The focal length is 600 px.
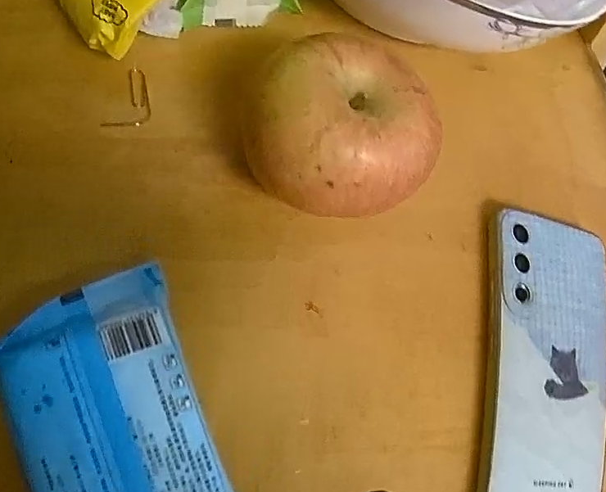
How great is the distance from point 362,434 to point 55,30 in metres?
0.232

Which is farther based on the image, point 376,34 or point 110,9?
point 376,34

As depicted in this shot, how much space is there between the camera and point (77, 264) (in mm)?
231

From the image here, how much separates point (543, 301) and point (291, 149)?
0.472ft

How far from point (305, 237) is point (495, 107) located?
0.137 m

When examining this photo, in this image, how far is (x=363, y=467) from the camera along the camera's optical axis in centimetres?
23.5

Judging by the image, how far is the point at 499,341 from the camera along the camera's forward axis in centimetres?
25.8

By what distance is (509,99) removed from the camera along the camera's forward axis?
0.315 m

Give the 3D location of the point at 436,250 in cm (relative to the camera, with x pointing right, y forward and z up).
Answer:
(6.1, 27.3, -0.1)

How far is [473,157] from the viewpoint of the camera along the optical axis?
295mm

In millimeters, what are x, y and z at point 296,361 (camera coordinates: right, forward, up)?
(-2, 242, -46)

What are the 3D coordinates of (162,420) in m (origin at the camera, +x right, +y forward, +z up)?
(-0.050, 0.206, -0.062)

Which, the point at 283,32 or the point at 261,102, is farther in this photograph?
the point at 283,32

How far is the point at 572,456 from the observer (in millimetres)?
251

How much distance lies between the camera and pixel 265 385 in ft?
0.774

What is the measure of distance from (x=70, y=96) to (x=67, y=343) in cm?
11.7

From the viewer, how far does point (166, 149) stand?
0.257 metres

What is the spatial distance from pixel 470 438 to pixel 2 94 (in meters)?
0.259

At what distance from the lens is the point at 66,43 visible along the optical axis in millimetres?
262

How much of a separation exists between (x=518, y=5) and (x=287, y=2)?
0.118 meters
